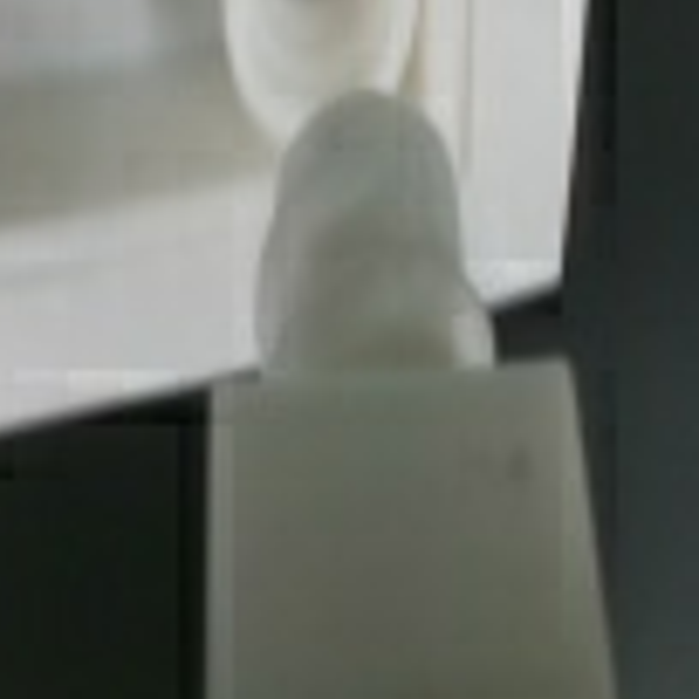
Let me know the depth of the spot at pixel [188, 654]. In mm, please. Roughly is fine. 287
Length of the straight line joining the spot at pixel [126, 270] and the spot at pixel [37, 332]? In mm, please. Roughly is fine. 18
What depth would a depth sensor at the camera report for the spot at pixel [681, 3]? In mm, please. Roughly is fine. 231
